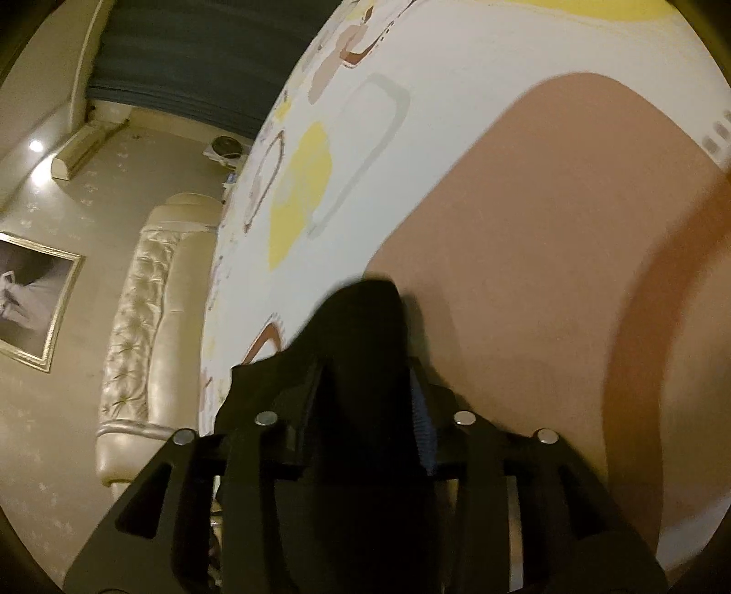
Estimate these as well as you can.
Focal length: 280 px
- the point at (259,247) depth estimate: 46.7 centimeters.
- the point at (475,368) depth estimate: 10.2 centimeters.
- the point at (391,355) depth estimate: 11.7 centimeters.
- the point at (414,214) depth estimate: 14.8 centimeters.
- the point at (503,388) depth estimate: 9.0 centimeters.
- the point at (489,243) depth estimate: 10.6 centimeters.
